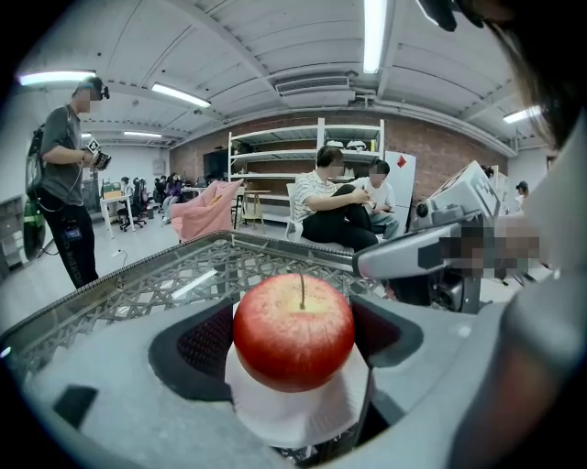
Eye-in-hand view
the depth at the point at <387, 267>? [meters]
0.09
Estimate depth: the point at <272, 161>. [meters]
3.07
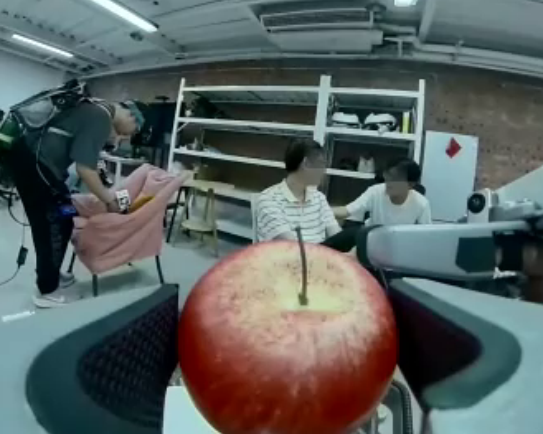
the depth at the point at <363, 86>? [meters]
2.80
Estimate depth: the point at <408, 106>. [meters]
2.39
